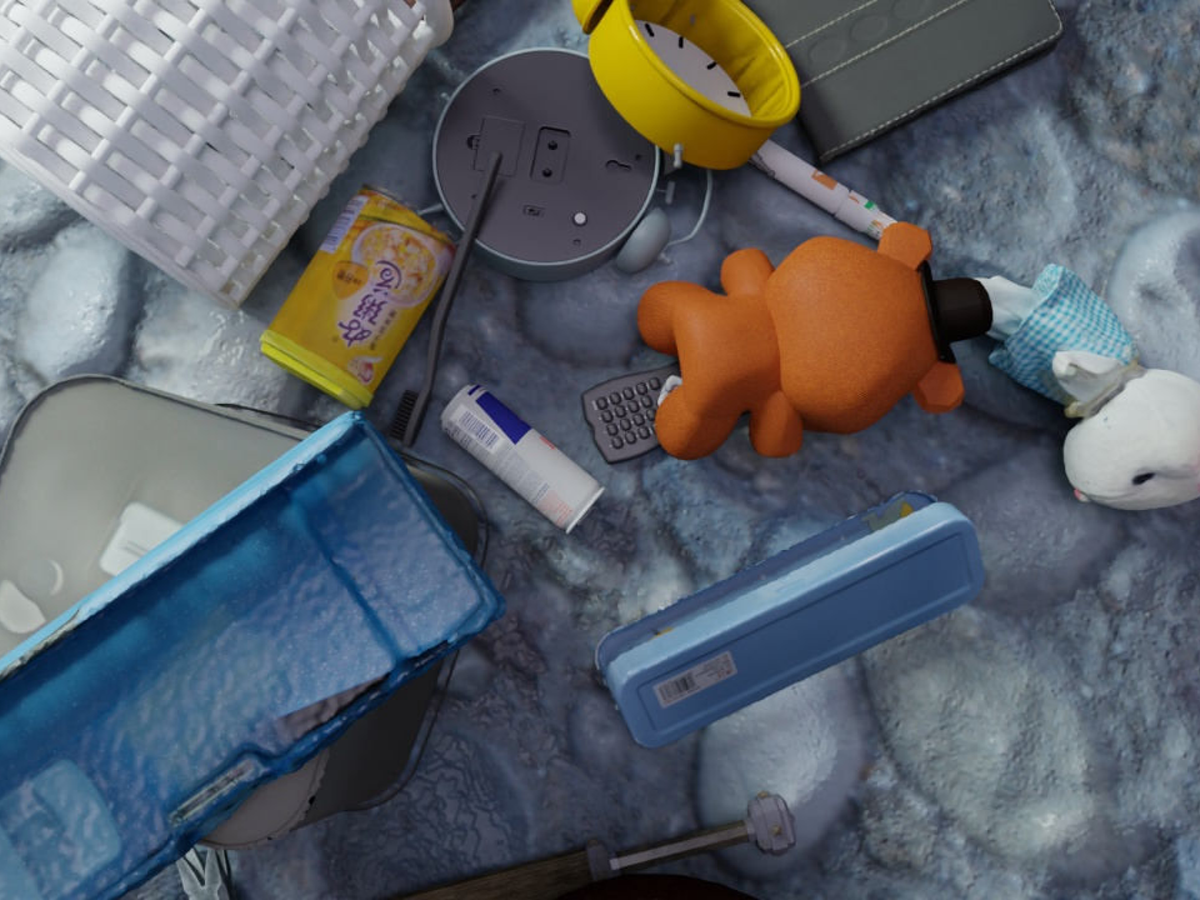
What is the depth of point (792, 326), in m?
0.542
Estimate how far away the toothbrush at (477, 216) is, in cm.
61.4
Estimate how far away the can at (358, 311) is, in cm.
61.7
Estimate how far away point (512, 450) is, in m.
0.607
